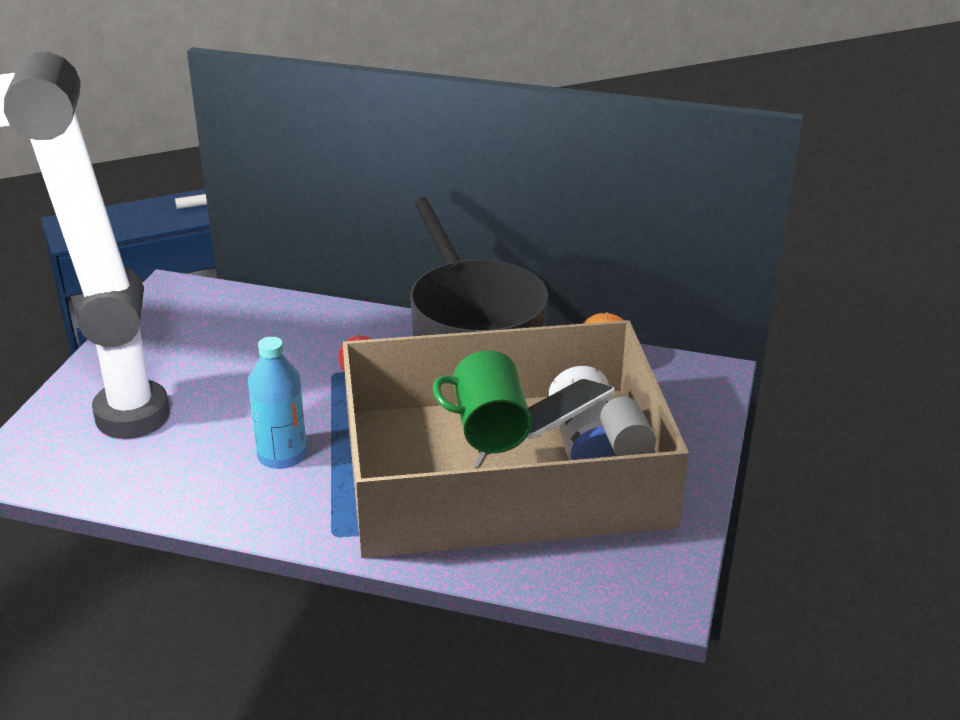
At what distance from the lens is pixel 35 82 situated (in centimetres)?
143.7

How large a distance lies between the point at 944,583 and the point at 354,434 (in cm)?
164.5

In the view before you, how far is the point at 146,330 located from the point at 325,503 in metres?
0.517

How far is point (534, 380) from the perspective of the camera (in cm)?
178.6

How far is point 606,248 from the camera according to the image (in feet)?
6.904

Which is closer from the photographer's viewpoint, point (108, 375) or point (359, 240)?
point (108, 375)

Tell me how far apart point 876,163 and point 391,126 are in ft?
9.019

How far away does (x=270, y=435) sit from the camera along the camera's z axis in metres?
1.642

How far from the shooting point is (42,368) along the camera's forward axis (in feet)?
10.852

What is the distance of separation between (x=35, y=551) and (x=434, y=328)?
4.595ft

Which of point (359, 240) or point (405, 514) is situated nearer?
point (405, 514)

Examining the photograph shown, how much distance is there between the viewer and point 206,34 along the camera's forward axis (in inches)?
167.38

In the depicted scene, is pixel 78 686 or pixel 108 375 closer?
pixel 108 375

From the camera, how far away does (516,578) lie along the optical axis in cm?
150.5

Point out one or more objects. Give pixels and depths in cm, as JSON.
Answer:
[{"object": "bottle", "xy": [277, 408], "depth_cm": 161.8}, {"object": "phone", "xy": [566, 405], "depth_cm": 161.5}]

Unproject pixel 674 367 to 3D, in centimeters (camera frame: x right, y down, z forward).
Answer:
(29.0, 1.1, 187.4)

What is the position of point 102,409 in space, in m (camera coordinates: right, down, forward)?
(-0.518, 0.068, 1.722)

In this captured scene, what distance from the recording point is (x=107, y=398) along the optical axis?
5.657 ft
